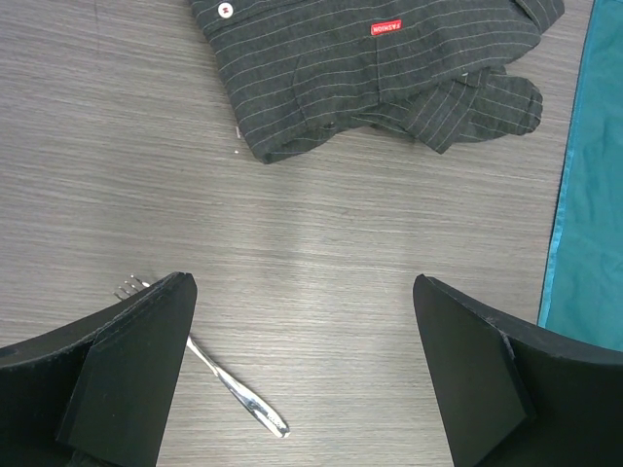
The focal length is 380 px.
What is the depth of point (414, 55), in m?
0.304
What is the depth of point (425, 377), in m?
0.367
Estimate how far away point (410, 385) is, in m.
0.363
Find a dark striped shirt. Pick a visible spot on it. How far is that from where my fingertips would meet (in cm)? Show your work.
Where the fingertips would meet: at (303, 282), depth ≈ 14.9 cm
Dark striped shirt: at (408, 77), depth ≈ 30.3 cm
Ahead = object depth − fingertip depth = 30.3 − 14.9 = 15.4 cm
Right of the fingertips ≈ 8.0 cm
Down from the fingertips ≈ -14.5 cm
Straight-line distance = √(ahead² + right² + down²) = √(15.4² + 8.0² + (-14.5)²) = 22.6 cm
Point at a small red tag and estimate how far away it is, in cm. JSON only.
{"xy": [385, 29], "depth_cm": 30.1}
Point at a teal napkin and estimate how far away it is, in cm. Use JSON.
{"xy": [597, 195], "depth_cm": 40.9}
